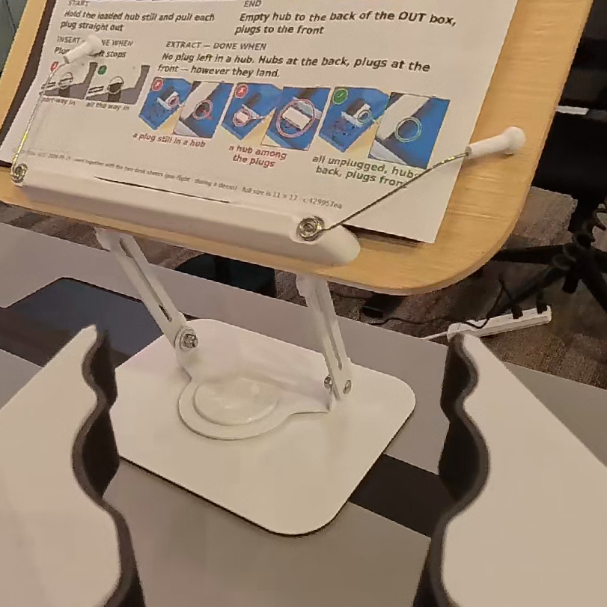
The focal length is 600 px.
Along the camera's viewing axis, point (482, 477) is 8.8 cm out.
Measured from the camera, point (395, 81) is 28.9 cm away.
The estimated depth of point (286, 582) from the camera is 30.9 cm.
